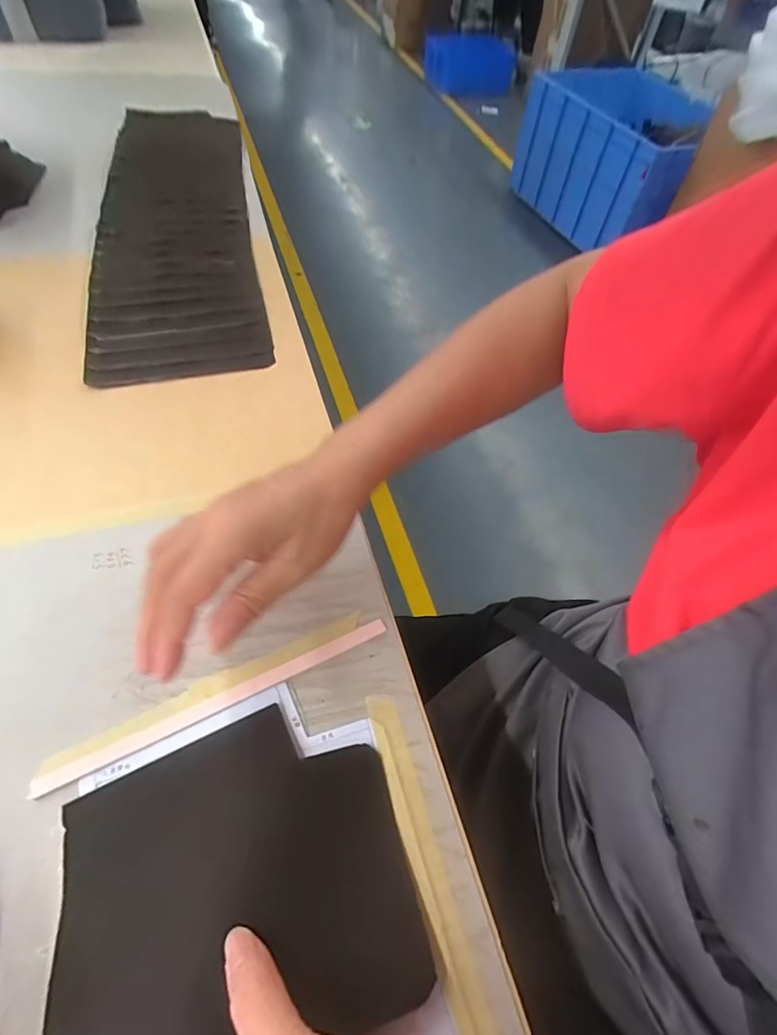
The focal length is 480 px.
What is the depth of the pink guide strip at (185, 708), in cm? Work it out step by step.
Edge pixels: (29, 785), (378, 619)
Real span ≈ 24.2 cm
Apparent span = √((378 − 29)² + (785 − 619)²) = 386 px
Depth = focal length × real span ÷ apparent span = 480 × 24.2 ÷ 386 = 30.1 cm
